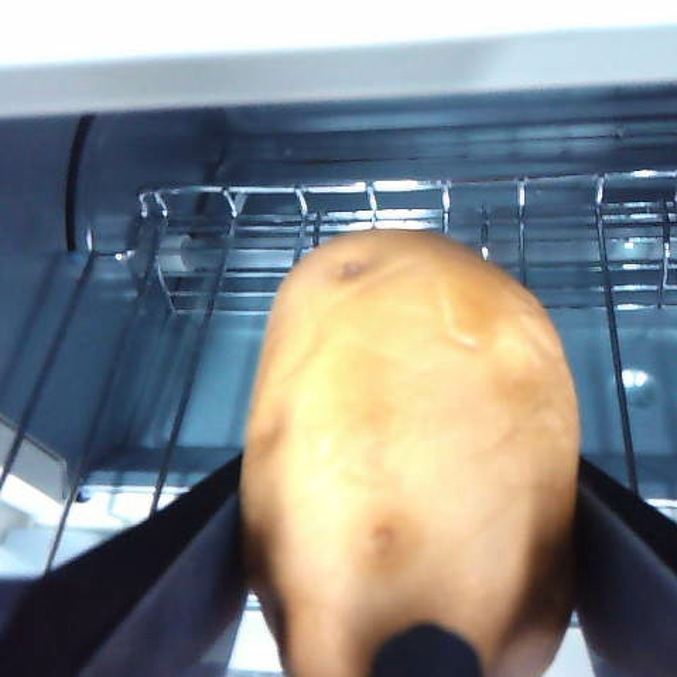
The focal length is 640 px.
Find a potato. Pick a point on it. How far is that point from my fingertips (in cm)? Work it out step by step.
Where the fingertips would meet: at (423, 490), depth ≈ 12.3 cm
Potato: at (414, 452), depth ≈ 8.5 cm
Ahead = object depth − fingertip depth = 8.5 − 12.3 = -3.8 cm
Right of the fingertips ≈ -0.1 cm
Down from the fingertips ≈ -1.4 cm
Straight-line distance = √(ahead² + right² + down²) = √((-3.8)² + (-0.1)² + (-1.4)²) = 4.1 cm
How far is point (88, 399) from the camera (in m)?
0.203
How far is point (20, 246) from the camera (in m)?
0.180
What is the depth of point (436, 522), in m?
0.083
